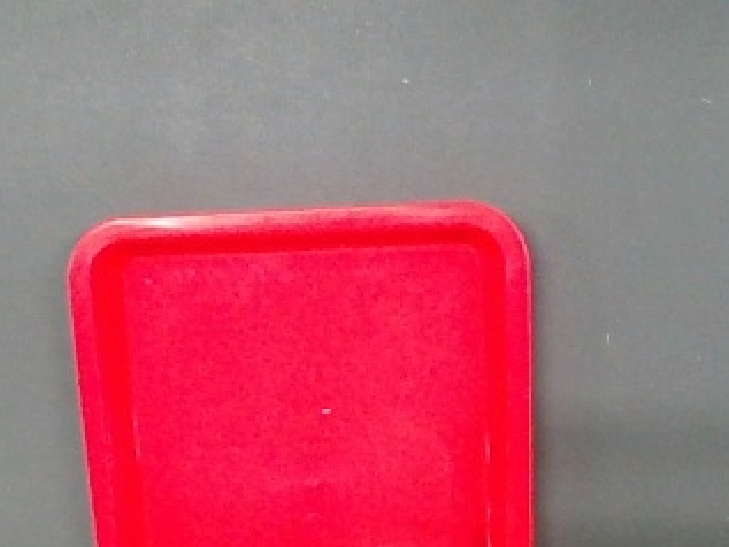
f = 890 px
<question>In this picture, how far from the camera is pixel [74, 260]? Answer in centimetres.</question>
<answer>About 52.2 cm.</answer>
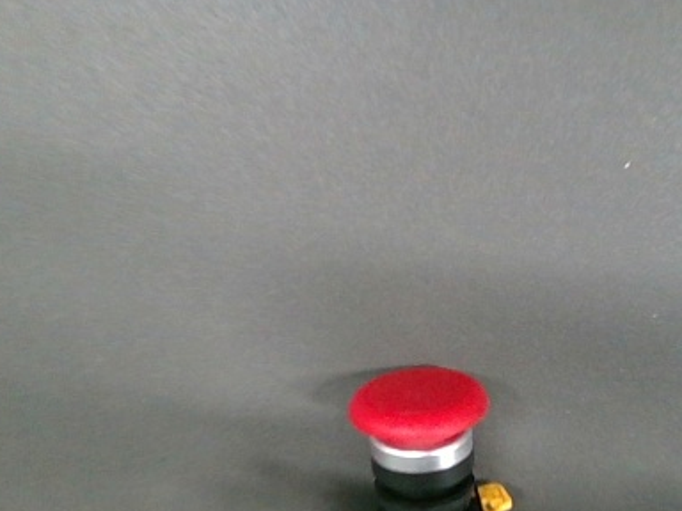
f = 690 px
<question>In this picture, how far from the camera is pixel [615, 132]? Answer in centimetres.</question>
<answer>About 18.9 cm.</answer>
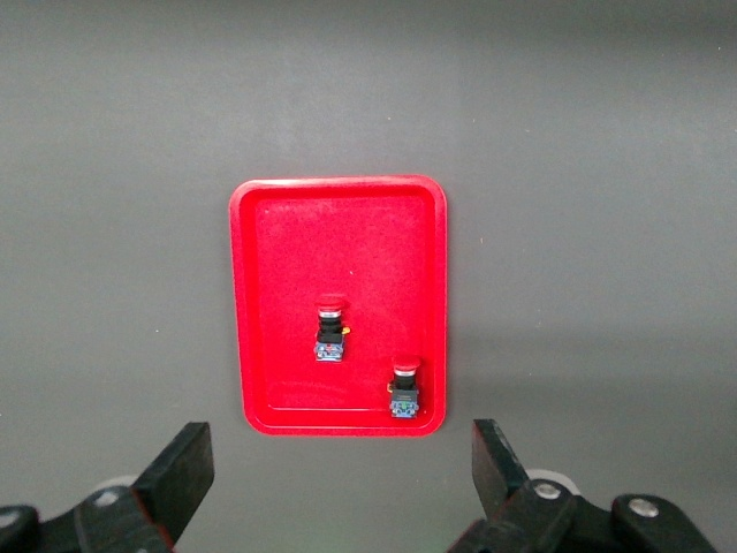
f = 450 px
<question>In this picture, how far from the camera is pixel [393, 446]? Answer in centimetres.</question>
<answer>About 61.7 cm.</answer>
